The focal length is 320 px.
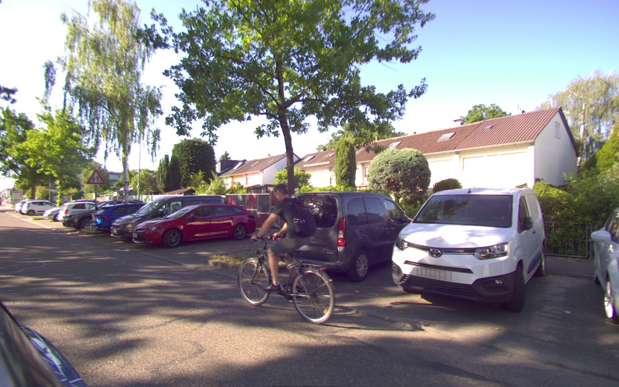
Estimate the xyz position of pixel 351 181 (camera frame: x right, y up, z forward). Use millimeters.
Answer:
(3374, 794, 23253)

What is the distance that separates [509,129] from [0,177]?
55.1 metres

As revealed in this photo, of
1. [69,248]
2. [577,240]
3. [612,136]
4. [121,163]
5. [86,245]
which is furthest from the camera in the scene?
[612,136]

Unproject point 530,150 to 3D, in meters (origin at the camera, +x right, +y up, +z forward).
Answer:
(14.47, 2.63, 20.66)

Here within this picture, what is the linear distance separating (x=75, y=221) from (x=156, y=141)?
231 inches

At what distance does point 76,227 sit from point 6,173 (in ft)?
112

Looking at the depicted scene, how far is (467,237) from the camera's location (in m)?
4.52

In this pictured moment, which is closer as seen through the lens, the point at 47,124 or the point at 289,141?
the point at 289,141

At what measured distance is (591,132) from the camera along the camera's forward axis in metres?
28.4

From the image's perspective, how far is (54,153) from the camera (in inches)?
1106

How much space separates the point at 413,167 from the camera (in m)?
18.6

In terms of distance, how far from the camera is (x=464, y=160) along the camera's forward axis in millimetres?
24536

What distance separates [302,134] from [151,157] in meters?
11.6

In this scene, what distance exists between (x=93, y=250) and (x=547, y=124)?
26.8 metres

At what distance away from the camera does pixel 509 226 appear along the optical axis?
4.63m

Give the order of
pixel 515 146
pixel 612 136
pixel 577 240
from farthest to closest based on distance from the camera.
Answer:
pixel 612 136 → pixel 515 146 → pixel 577 240

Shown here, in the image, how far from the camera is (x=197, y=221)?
37.8 feet

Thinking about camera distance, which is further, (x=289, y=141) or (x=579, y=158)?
(x=579, y=158)

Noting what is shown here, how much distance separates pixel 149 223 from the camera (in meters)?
11.3

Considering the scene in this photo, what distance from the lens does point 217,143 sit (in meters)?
8.66

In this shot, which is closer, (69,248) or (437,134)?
(69,248)

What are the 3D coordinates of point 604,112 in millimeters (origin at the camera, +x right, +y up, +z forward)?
(25213, 6500, 27018)

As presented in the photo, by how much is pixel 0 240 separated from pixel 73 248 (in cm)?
518
